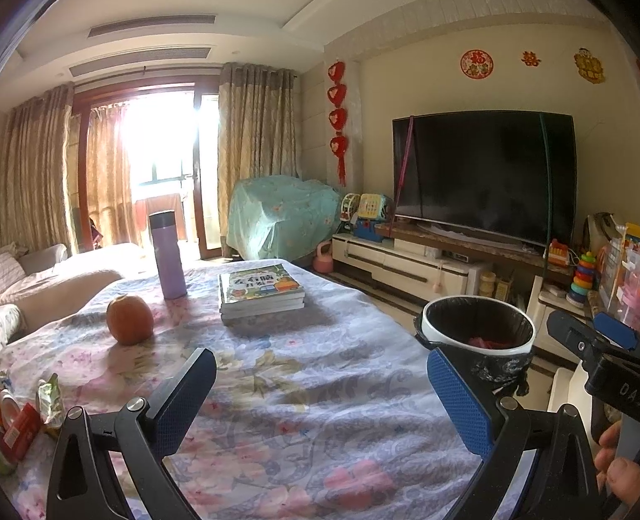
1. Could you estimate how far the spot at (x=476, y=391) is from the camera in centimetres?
6.8 centimeters.
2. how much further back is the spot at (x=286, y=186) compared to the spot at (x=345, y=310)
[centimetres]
177.9 centimeters.
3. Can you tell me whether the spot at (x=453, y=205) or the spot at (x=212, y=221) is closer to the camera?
The spot at (x=453, y=205).
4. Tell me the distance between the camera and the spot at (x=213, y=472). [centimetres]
14.4 centimeters.
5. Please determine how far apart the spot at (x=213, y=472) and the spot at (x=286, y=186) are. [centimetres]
221.5 centimeters.
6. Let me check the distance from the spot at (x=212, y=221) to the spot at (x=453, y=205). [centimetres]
217.2 centimeters.
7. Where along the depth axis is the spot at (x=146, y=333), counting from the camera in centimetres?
33.8 centimeters.
